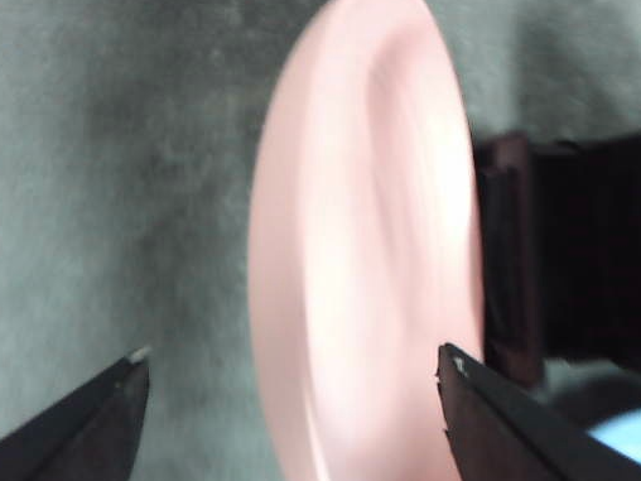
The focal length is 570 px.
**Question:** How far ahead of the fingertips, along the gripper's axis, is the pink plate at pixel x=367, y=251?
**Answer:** About 122 mm, forward only.

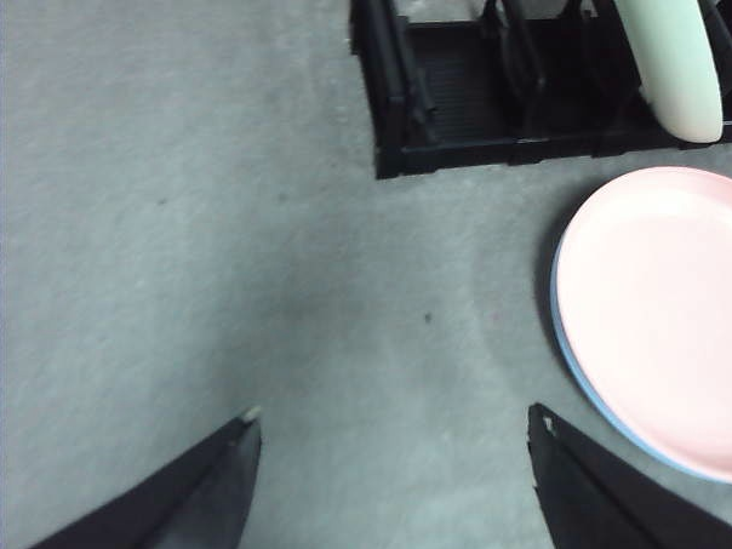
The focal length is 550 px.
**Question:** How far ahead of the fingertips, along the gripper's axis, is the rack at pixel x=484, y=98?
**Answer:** About 314 mm, forward only.

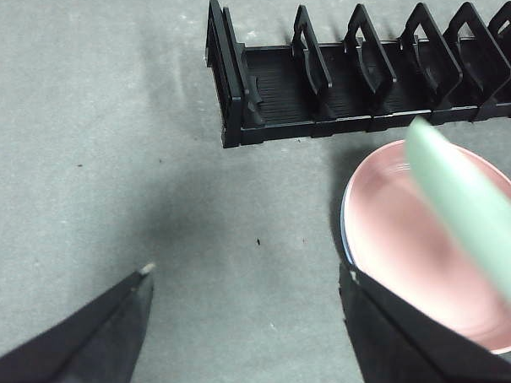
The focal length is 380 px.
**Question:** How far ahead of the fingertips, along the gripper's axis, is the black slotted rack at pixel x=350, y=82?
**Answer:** About 329 mm, forward only.

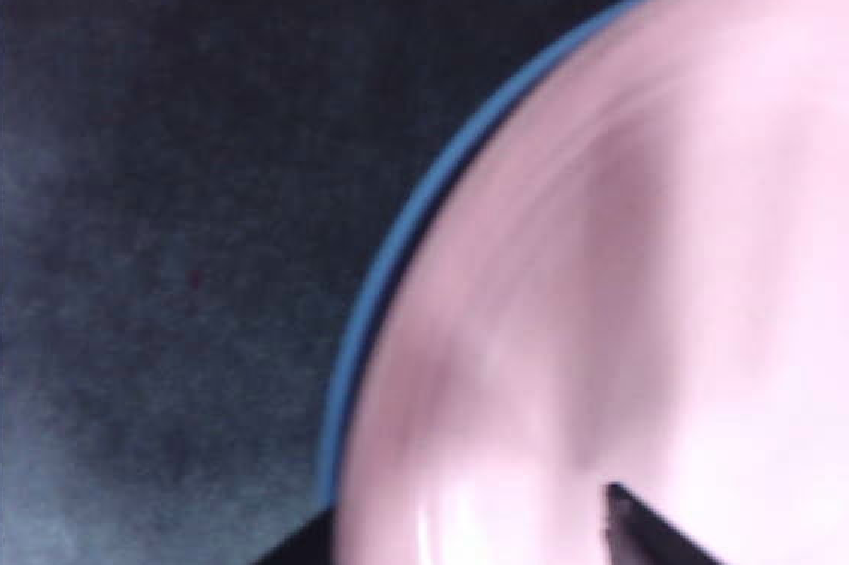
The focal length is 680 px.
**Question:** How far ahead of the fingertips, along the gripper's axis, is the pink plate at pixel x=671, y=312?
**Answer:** About 11 mm, forward only.

